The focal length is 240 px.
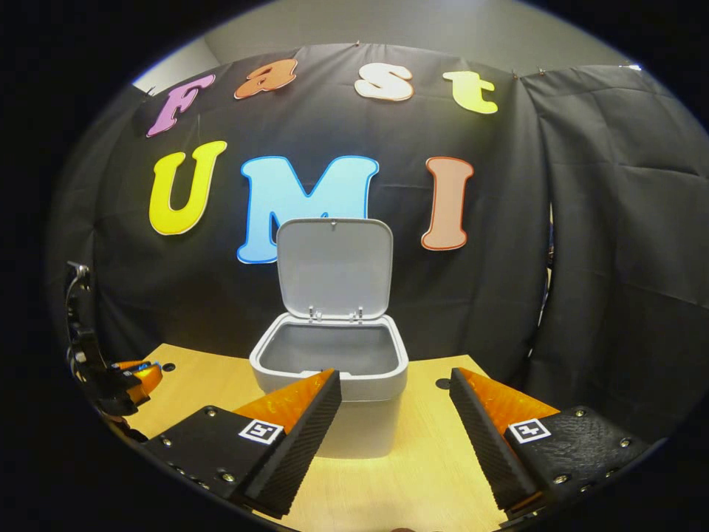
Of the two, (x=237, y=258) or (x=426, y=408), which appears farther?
(x=237, y=258)

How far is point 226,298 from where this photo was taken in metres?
0.574

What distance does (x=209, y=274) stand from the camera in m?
0.555

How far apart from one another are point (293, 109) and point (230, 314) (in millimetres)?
658

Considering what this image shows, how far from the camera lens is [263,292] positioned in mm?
576

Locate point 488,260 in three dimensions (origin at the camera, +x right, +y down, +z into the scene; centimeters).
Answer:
(39.8, -2.2, 62.3)

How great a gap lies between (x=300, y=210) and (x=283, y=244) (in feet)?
0.643

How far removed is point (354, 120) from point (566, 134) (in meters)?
0.631

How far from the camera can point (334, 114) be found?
51.3 centimetres

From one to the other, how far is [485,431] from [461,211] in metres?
0.627

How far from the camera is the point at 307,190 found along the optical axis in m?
0.532

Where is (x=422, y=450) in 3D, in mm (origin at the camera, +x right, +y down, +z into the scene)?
(112, 418, 316)

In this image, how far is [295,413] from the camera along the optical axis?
9.0cm

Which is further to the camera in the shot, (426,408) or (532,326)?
(532,326)

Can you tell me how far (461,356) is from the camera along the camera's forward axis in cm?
68.3

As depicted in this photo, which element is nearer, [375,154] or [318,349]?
[318,349]

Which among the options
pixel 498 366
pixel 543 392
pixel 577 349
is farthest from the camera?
pixel 498 366

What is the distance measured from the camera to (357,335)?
41.7 centimetres

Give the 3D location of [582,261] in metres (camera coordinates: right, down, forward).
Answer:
(0.582, -0.019, 0.396)

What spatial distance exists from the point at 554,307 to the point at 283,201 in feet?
2.618

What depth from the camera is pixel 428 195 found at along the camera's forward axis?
1.865 feet

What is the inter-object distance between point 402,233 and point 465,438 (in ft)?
1.896

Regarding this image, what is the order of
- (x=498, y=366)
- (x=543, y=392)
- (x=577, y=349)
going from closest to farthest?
(x=577, y=349), (x=543, y=392), (x=498, y=366)
